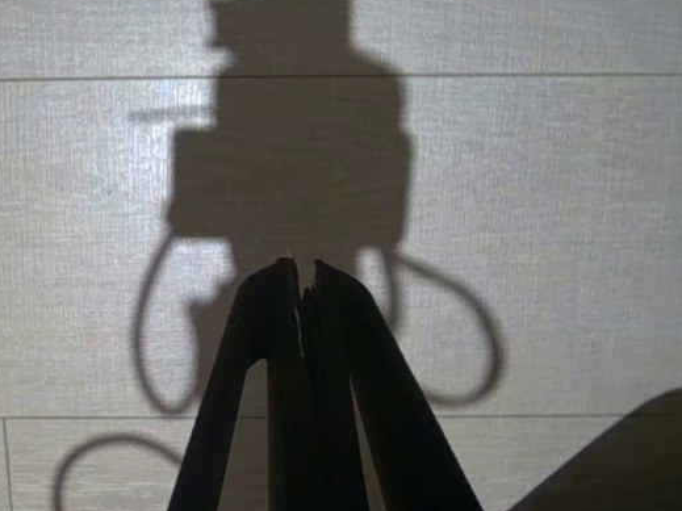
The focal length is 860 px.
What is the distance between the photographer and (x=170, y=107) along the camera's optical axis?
1.549ft

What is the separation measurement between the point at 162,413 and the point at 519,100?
0.888ft

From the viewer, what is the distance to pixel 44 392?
1.604 feet

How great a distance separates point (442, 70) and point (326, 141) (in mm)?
73

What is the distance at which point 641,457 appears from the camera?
0.537 metres

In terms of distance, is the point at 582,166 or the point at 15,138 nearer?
the point at 15,138

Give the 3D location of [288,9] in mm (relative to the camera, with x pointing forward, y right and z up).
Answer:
(472, -30, 131)

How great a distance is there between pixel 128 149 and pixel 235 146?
60 millimetres

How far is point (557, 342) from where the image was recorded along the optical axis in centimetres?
52.0

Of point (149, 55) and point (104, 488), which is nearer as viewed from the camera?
point (149, 55)

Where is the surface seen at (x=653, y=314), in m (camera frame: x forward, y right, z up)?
(0.523, 0.179, -0.036)

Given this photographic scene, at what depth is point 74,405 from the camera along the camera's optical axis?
1.614ft

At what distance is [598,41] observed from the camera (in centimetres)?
49.4

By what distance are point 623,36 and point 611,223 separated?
0.102 meters

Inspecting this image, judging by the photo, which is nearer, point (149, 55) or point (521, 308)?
point (149, 55)

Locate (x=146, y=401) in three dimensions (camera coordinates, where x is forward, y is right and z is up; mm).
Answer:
(497, -117, -87)

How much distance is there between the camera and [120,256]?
48.2cm

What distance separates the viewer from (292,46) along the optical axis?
47.5 centimetres

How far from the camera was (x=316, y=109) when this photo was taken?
1.581ft

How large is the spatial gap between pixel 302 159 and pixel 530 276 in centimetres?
14.8

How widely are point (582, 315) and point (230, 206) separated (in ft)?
0.704
